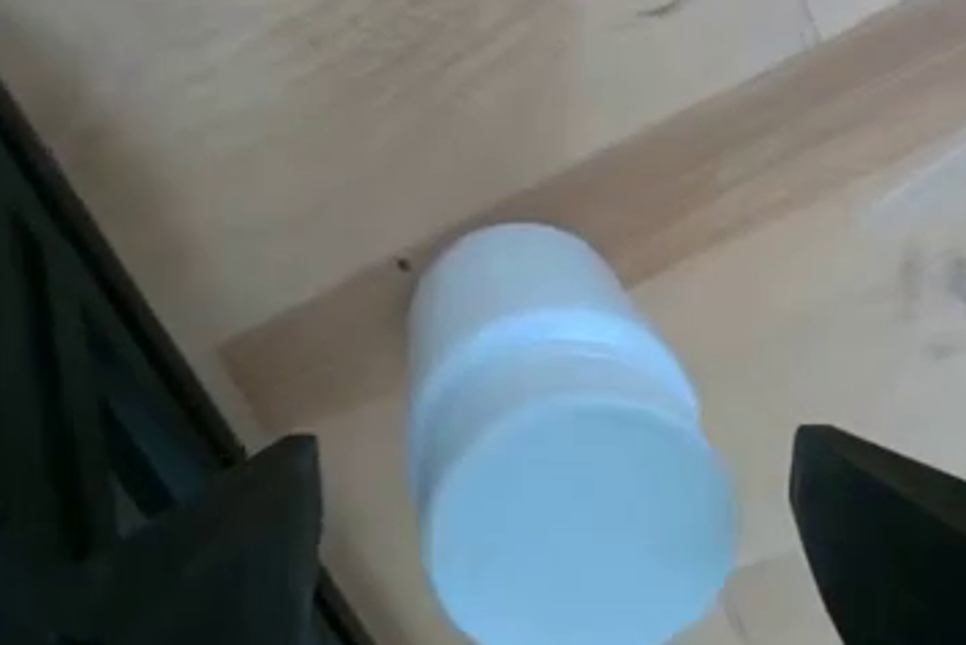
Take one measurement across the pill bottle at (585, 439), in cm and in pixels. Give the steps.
Physical span ≈ 3.6 cm
Edges: (409, 470), (702, 420)
Span in the image = √((702 − 409)² + (470 − 420)²) = 297 px
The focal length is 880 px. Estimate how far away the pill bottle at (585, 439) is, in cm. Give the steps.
Distance from the camera = focal length × physical span / span in the image = 880 × 3.6 / 297 = 10.7 cm
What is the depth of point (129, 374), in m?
0.147
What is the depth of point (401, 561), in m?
0.185
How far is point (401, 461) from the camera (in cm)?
17.7
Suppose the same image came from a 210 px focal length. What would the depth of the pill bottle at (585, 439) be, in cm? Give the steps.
Distance from the camera = focal length × physical span / span in the image = 210 × 3.6 / 297 = 2.5 cm
